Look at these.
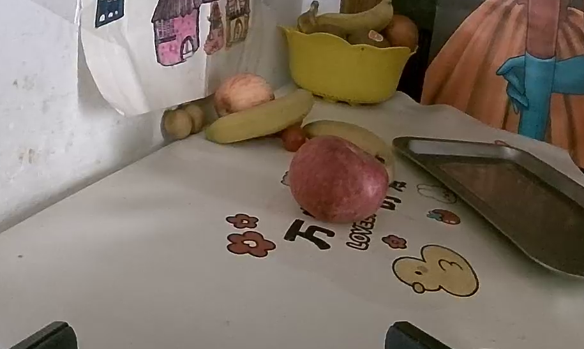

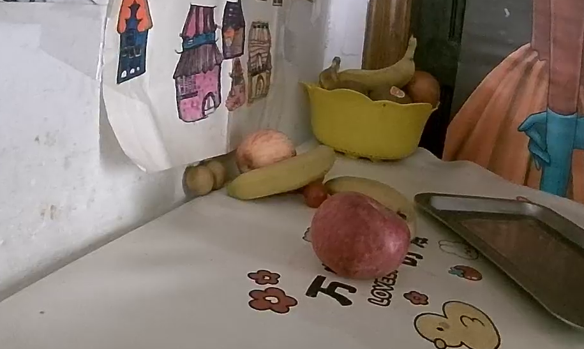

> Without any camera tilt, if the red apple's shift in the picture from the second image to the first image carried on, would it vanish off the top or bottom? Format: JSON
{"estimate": "top"}
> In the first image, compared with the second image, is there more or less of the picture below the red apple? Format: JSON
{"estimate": "more"}
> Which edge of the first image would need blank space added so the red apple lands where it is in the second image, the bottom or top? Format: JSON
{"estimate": "top"}
